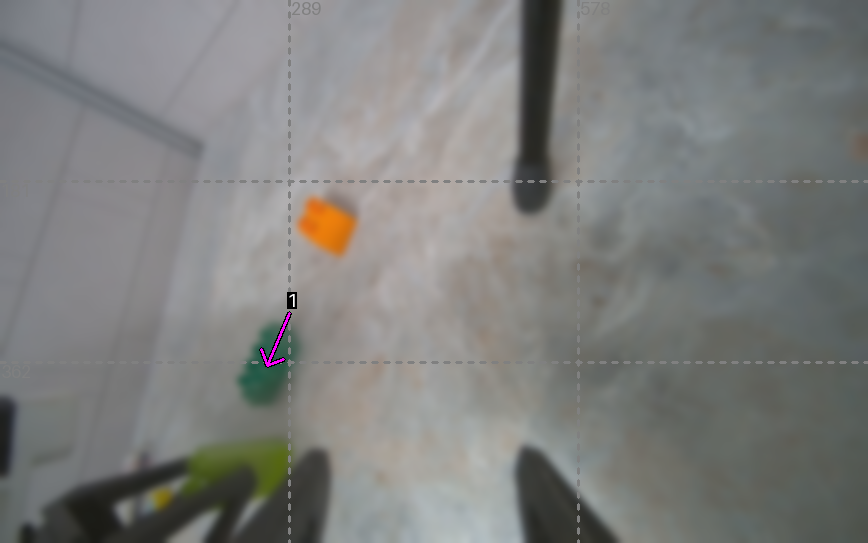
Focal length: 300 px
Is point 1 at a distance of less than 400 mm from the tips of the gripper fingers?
yes
